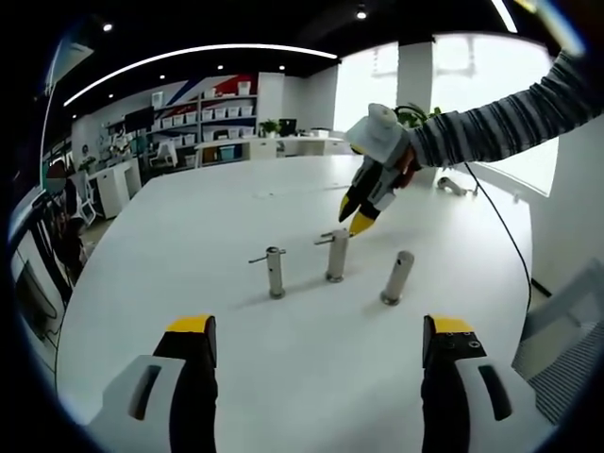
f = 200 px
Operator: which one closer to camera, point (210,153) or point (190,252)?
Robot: point (190,252)
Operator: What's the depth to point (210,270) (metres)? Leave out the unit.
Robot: 0.245
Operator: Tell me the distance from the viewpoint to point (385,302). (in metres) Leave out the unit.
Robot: 0.213
